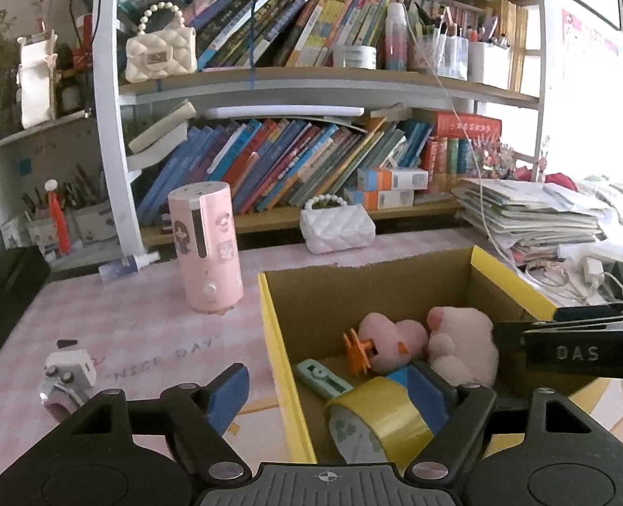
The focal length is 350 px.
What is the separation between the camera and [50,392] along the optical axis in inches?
10.69

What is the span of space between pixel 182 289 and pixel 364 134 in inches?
18.93

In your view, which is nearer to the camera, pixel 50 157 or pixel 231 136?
pixel 231 136

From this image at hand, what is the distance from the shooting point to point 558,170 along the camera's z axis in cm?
115.1

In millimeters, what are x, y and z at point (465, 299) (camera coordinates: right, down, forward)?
(184, 53, 383)

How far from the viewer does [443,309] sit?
321 millimetres

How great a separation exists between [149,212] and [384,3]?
25.92 inches

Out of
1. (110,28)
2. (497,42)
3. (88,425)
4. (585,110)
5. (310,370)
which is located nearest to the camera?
(88,425)

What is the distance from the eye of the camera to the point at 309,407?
1.028 feet

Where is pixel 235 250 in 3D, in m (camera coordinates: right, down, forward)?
(-0.104, -0.004, 0.472)

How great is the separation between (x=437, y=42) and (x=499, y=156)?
34.7 centimetres

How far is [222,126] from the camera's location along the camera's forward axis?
651mm

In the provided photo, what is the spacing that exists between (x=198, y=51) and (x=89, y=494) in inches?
26.57

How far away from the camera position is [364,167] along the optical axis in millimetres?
736

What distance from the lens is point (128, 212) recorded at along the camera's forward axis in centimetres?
57.3

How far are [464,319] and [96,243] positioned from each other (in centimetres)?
76.6

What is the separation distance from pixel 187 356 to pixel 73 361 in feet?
0.465

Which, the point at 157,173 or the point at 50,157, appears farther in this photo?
the point at 50,157

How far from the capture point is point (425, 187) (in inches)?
28.80

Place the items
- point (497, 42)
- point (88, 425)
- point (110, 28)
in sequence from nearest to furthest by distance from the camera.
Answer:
point (88, 425) → point (110, 28) → point (497, 42)

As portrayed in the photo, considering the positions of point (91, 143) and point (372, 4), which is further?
point (91, 143)

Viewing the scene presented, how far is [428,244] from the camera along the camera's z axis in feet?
2.172

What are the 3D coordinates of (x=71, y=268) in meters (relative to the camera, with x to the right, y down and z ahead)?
(-0.512, 0.019, 0.615)
